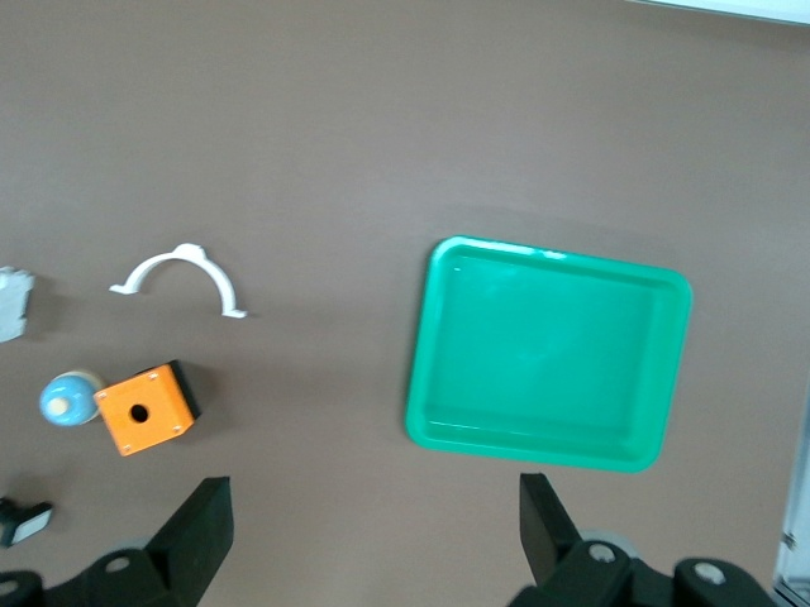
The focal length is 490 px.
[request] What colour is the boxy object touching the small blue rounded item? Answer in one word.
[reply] Orange
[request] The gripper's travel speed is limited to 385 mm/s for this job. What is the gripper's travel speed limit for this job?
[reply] The gripper's travel speed limit is 385 mm/s.
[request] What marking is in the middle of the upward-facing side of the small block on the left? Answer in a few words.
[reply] A round black hole
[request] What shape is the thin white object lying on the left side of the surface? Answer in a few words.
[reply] A curved arch
[request] Before the grasp: does the green tray at pixel (551,355) fit within a 0.2 metres grip aperture?
[reply] No
